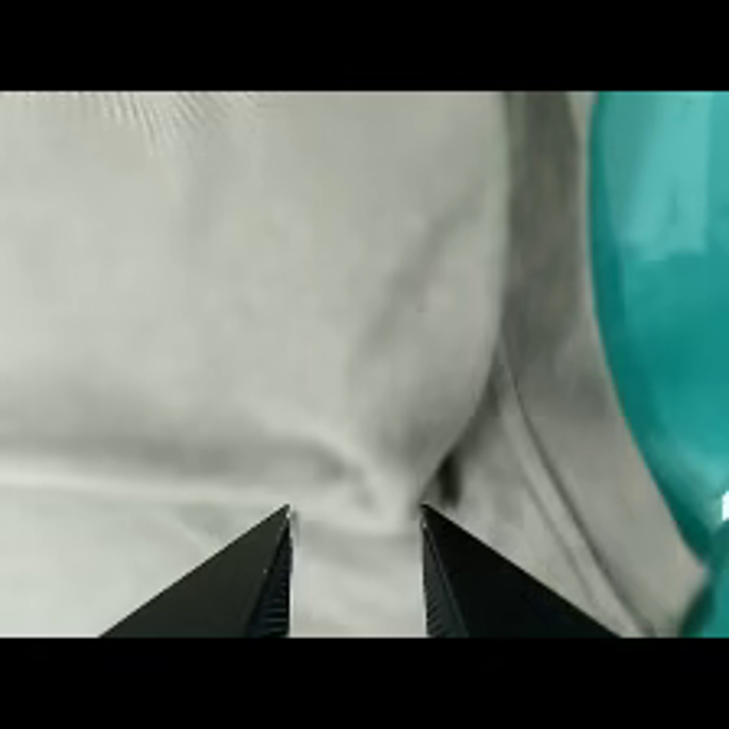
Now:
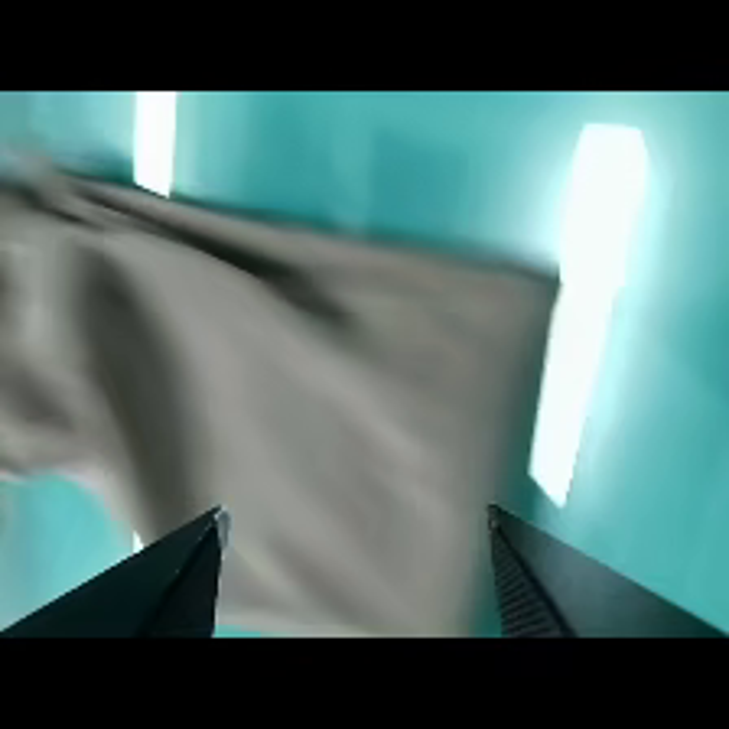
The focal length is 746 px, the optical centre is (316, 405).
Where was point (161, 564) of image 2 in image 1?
on the gripper
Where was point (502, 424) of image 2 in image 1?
out of view
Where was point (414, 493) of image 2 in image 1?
out of view
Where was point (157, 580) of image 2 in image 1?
on the gripper
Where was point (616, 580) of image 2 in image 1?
on the gripper
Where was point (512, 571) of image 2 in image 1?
on the gripper
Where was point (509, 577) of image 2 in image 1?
on the gripper
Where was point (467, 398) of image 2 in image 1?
out of view
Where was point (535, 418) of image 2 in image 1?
out of view
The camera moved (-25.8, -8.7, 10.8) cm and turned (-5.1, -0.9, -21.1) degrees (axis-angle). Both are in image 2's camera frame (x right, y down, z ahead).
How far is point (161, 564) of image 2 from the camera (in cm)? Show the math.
Same point in image 1: it moves with the camera, so can't triangulate
Depth by eye: about 13.4 cm
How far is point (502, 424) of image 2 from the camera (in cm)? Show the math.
Same point in image 1: out of view, so can't triangulate
Depth by eye: about 26.1 cm
